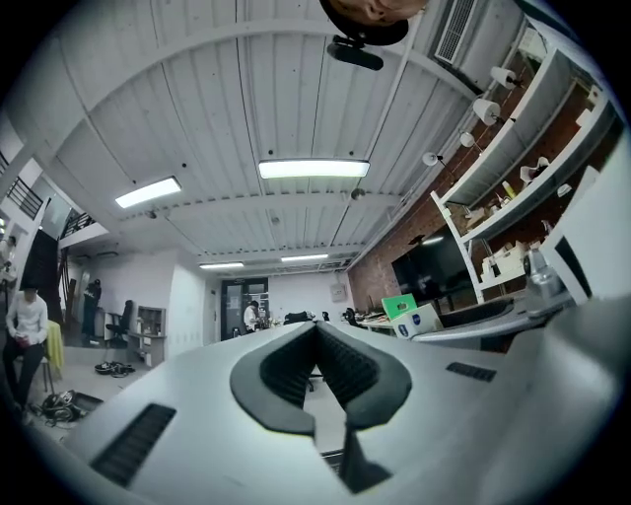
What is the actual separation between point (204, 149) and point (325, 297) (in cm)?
470.6

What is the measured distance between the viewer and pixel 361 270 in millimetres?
4357

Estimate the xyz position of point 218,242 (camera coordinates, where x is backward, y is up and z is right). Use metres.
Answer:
(-3.112, 0.186, -2.236)

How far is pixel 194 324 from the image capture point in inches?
122.80

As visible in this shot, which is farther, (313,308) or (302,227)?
(313,308)

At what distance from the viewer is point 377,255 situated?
3462mm

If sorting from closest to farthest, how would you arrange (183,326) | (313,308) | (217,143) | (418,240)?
(217,143), (418,240), (183,326), (313,308)

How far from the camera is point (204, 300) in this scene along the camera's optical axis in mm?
3834

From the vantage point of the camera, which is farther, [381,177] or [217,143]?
[381,177]

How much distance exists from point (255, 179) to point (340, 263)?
385.8 cm

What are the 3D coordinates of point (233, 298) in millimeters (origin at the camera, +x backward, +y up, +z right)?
(-4566, -1655, -2763)

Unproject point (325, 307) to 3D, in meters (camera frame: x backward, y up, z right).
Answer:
(-4.631, -1.868, 0.384)

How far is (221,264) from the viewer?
3314 millimetres

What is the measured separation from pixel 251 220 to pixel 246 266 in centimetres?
213.2

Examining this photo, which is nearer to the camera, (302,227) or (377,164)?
(377,164)

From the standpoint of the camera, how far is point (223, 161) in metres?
1.489

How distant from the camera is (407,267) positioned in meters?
1.868

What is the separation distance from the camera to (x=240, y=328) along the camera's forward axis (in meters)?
1.826

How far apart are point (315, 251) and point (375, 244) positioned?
1.577 metres

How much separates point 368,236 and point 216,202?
11.895 feet

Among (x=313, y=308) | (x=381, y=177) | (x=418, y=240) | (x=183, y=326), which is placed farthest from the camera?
(x=313, y=308)

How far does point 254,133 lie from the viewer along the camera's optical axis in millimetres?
1287

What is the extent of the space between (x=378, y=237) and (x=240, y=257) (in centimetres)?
349.8
